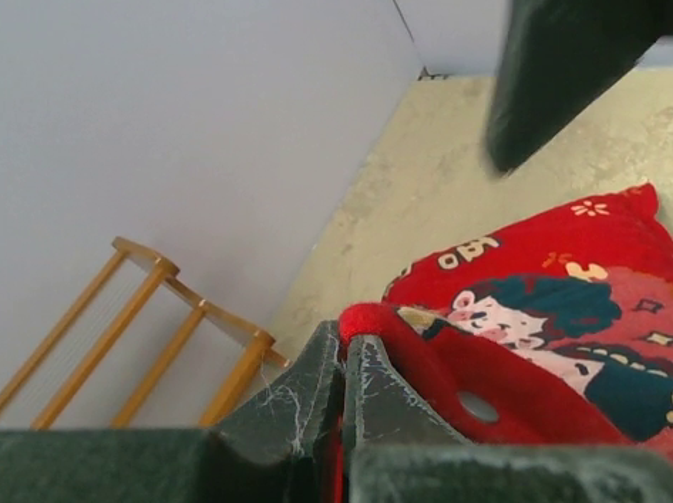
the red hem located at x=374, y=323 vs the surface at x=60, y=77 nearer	the red hem located at x=374, y=323
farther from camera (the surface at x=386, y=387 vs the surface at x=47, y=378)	the surface at x=47, y=378
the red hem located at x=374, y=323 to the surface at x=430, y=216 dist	74 cm
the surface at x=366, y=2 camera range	97 cm
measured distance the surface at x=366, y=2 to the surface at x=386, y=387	100 cm
